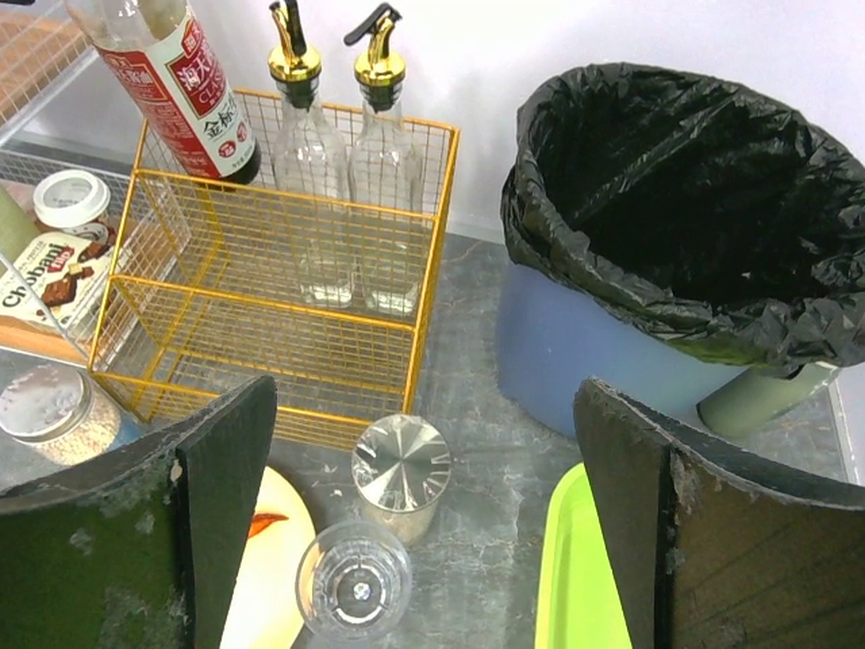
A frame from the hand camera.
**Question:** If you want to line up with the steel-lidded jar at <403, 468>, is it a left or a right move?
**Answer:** Left.

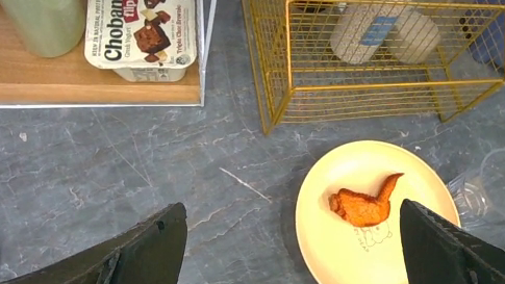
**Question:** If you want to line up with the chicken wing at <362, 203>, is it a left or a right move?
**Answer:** Right.

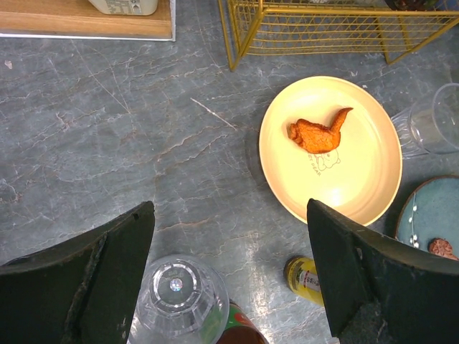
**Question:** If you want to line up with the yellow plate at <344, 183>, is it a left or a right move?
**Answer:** Right.

